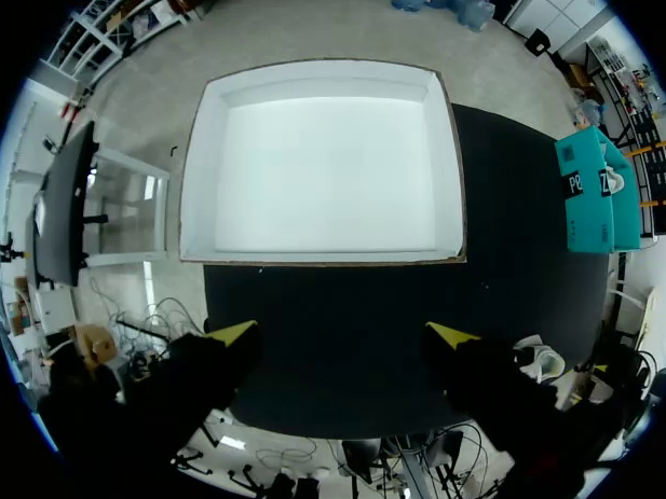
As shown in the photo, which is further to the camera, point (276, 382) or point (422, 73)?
point (276, 382)

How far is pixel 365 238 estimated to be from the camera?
0.352 m

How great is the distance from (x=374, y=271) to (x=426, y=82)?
33.0 cm

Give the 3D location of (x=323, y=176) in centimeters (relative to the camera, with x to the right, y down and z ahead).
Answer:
(-1.6, -11.7, 35.1)

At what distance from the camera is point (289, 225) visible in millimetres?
356

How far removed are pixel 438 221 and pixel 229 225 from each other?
0.344m

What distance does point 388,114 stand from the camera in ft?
1.124

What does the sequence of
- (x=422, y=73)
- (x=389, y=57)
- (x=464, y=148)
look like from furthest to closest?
(x=389, y=57) > (x=464, y=148) > (x=422, y=73)

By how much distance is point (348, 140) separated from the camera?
34.8cm

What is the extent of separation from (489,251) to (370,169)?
0.857 feet

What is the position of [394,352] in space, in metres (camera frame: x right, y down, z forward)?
(0.106, 0.181, 0.357)

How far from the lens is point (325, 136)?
1.144ft

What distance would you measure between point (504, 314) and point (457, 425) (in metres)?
0.305

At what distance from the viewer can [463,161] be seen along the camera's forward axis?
34.1 centimetres

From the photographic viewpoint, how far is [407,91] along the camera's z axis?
311mm

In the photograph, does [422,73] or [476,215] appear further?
[476,215]

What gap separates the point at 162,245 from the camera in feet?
3.836

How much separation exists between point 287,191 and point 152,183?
1403 millimetres

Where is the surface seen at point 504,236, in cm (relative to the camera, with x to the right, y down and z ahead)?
(32.5, -2.4, 34.2)

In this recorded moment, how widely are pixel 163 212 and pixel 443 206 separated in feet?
5.062

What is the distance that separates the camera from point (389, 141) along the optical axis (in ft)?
1.132

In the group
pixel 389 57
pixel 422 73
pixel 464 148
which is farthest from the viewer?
pixel 389 57

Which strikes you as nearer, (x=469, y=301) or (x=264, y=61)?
(x=469, y=301)
